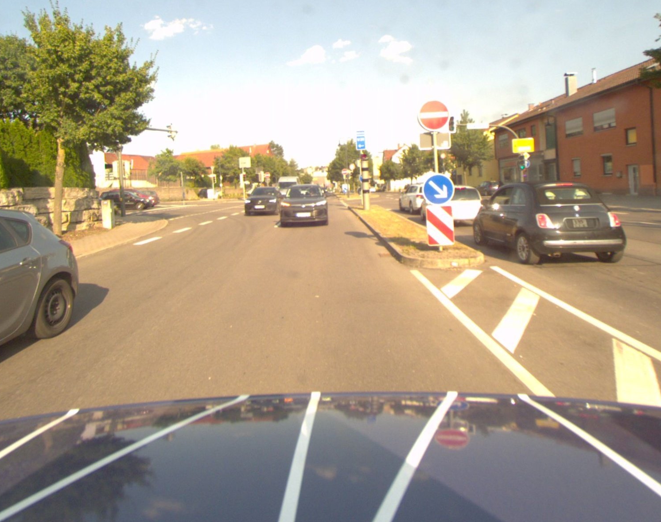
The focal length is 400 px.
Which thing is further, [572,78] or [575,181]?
[572,78]

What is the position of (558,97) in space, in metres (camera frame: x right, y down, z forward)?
(22.62, -16.21, 38.58)

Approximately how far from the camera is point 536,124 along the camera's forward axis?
35244 millimetres

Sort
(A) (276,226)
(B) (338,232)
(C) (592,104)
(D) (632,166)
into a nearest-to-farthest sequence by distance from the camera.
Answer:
(B) (338,232) < (A) (276,226) < (D) (632,166) < (C) (592,104)

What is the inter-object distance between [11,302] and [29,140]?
14.3 metres

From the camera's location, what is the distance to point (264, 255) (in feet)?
33.4

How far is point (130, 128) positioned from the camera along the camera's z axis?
1336 centimetres

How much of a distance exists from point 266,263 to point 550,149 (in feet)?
112

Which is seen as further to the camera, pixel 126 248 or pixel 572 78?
pixel 572 78

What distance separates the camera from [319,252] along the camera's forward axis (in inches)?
397

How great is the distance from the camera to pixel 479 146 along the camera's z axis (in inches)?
1591

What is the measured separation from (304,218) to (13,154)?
10.7 m

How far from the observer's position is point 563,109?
31.4m

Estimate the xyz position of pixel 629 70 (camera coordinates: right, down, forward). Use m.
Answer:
(22.75, -14.49, 29.44)

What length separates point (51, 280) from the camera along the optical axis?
14.1ft

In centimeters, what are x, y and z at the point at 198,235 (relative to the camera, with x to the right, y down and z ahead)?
(-484, -100, 1460)

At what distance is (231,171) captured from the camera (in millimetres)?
59095

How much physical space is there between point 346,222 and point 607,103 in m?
22.0

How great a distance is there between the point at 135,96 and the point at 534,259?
13.3 meters

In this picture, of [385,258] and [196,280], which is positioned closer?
[196,280]

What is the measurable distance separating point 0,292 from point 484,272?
279 inches

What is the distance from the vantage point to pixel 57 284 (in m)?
4.39

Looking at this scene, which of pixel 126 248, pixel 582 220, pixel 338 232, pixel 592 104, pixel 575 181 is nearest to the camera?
pixel 582 220
